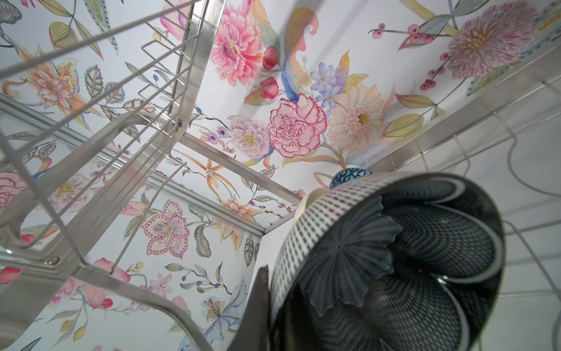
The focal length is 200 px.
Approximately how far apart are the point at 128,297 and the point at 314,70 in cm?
38.6

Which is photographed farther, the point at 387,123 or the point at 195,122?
the point at 195,122

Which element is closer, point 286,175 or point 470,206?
point 470,206

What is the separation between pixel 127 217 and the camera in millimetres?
595

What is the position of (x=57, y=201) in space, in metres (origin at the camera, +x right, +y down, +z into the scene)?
(-0.584, 0.089, 0.530)

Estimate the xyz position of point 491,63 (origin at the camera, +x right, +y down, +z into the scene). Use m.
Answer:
(0.317, -0.140, 0.283)

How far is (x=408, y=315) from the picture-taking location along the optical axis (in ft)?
0.37

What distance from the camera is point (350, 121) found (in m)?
0.40

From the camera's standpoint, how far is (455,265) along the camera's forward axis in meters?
0.10

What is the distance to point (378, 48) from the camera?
307 millimetres

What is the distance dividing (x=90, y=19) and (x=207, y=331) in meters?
0.76

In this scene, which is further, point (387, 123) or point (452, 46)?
point (387, 123)

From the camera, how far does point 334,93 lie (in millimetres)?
369

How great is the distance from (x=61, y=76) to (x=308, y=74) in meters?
0.60

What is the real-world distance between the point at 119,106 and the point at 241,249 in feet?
1.85

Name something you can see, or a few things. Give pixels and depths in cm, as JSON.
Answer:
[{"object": "navy bowl", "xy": [394, 258], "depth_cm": 12.1}]

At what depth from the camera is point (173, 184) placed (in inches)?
26.91

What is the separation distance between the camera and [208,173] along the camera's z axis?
62.1 centimetres
